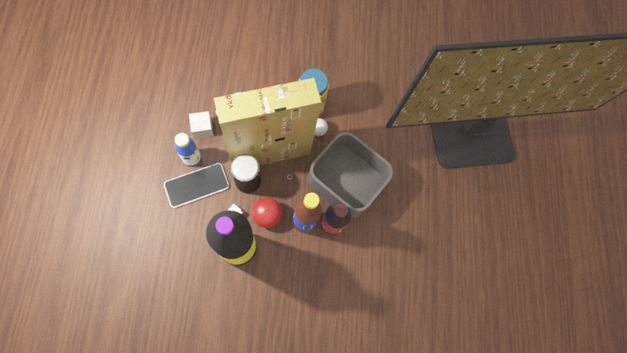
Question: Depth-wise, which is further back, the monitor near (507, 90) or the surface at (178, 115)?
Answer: the surface at (178, 115)

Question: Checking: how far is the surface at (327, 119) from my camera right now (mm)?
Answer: approx. 1201 mm

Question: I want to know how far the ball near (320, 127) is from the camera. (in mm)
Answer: approx. 1144 mm

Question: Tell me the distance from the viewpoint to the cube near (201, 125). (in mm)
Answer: approx. 1114 mm

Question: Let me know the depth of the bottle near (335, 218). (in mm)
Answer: approx. 989 mm

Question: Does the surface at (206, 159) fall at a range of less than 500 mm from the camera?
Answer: no

